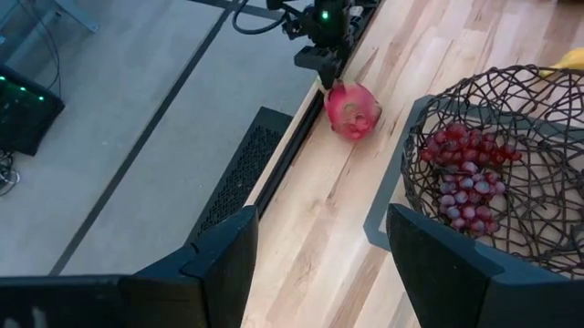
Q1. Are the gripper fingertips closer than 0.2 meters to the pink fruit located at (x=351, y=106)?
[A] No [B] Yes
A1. A

